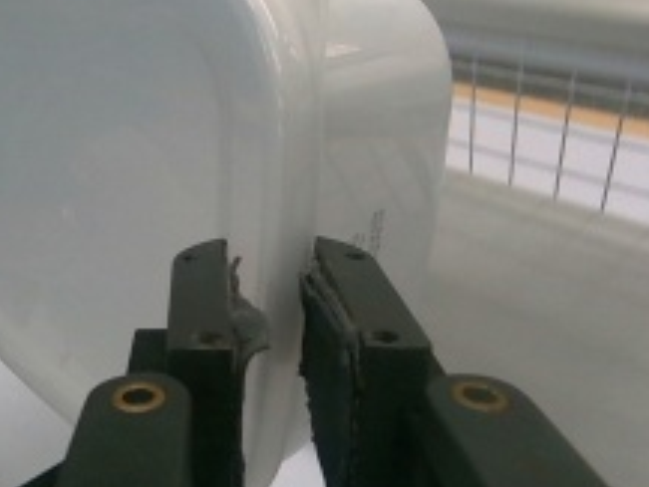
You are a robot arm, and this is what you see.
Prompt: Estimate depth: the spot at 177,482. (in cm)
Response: Relative to the camera, the spot at 177,482 sits at a depth of 5.4 centimeters.

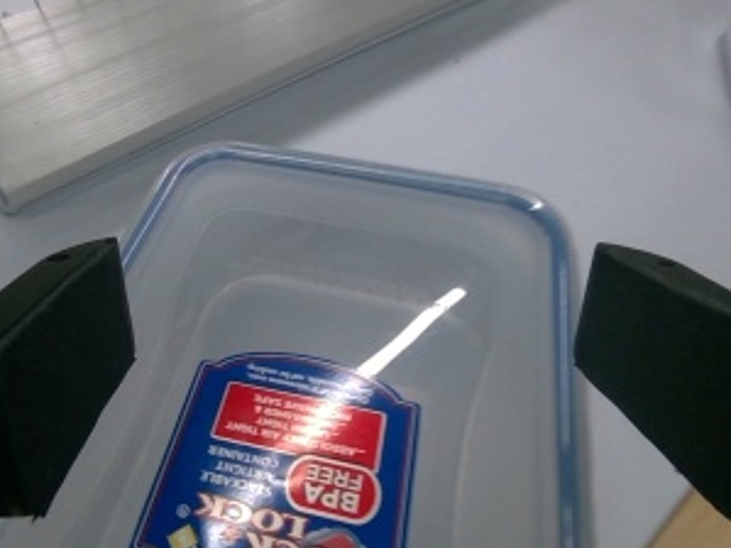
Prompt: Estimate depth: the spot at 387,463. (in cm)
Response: Relative to the camera, the spot at 387,463 sits at a depth of 10.8 centimeters.

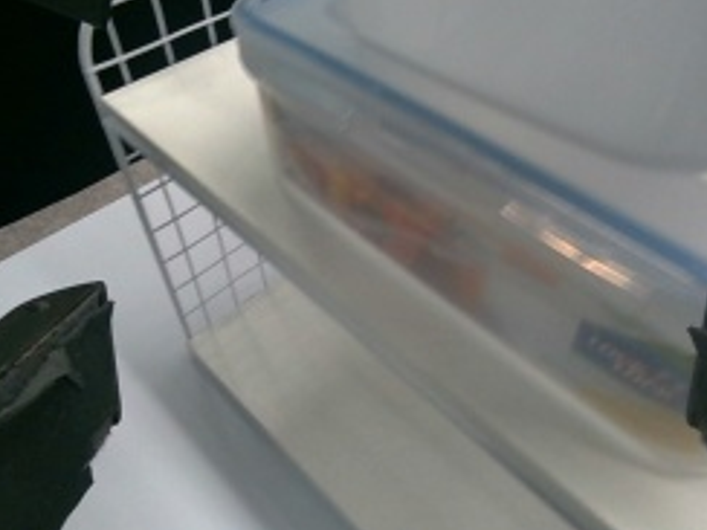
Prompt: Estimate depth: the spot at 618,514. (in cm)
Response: Relative to the camera, the spot at 618,514 sits at a depth of 15.1 centimeters.

